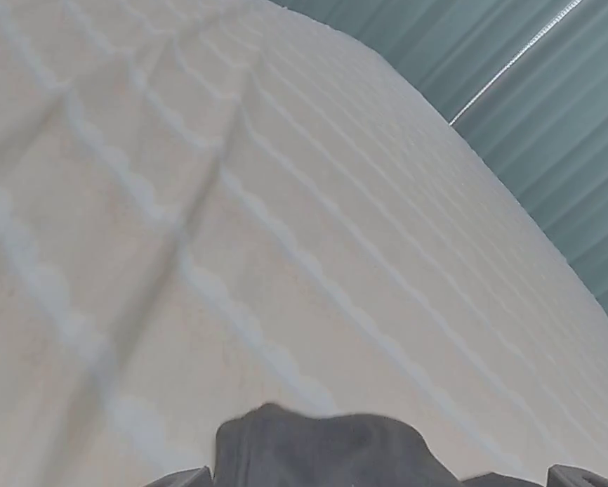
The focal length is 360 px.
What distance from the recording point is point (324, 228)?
29.4cm

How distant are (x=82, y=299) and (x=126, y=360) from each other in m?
0.034

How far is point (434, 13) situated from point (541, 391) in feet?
4.874

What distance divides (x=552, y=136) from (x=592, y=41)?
403mm

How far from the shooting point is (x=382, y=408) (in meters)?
0.202

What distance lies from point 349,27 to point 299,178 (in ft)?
4.898

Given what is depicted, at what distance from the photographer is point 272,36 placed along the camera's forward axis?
570 mm

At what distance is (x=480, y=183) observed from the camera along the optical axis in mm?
812

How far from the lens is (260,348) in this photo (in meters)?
0.188

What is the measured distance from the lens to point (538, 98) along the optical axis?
1174mm

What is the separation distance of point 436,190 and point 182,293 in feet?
1.486

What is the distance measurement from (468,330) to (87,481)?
32.0cm

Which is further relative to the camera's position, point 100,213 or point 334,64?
point 334,64

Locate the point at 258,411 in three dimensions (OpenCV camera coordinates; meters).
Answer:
(-0.024, 0.078, 0.161)

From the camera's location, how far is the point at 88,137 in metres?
0.218

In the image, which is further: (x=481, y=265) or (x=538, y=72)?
(x=538, y=72)

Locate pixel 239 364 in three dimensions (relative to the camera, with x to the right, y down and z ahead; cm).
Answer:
(-3.4, 5.9, 17.6)

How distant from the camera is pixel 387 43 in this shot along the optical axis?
4.706 ft

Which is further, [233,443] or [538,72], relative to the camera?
[538,72]

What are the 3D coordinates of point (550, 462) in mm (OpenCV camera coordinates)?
(228, 204, 251)

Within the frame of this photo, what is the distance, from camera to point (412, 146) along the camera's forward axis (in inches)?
24.28

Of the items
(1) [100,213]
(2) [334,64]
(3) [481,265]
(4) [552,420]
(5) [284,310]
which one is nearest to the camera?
(1) [100,213]

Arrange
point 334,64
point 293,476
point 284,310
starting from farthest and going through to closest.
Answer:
1. point 334,64
2. point 284,310
3. point 293,476
